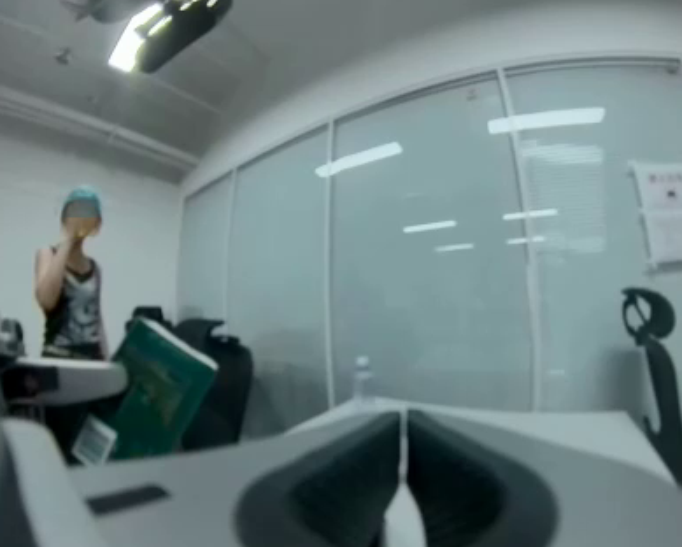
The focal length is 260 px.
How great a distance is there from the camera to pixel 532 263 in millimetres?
922

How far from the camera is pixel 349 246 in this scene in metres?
1.510

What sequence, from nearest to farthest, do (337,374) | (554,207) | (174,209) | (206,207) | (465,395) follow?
1. (554,207)
2. (465,395)
3. (337,374)
4. (206,207)
5. (174,209)

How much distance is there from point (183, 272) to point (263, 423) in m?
1.915

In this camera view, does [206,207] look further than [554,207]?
Yes

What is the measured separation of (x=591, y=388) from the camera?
711 millimetres

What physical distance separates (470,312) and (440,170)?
2.385 ft

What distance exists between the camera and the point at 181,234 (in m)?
3.028

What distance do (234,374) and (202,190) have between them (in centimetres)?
259.8

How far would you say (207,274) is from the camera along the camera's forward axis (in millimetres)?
2485

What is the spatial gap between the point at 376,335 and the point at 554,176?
1.170m

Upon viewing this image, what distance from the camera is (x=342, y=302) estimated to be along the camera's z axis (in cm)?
149.8

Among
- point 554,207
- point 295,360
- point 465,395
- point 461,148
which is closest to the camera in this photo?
point 554,207

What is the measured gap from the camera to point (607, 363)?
685 mm

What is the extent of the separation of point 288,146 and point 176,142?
2.299 metres

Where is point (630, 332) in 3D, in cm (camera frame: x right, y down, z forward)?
(88.5, 18.2, 50.4)

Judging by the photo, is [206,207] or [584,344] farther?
[206,207]

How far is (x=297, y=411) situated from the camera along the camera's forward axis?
1.652 m

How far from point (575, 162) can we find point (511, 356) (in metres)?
0.934

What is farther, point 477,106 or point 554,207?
point 477,106

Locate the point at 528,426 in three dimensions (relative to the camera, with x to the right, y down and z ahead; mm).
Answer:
(530, 459, 575)

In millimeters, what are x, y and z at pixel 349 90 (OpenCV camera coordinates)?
(13, -1298, 1688)

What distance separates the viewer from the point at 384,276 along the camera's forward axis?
4.439 feet
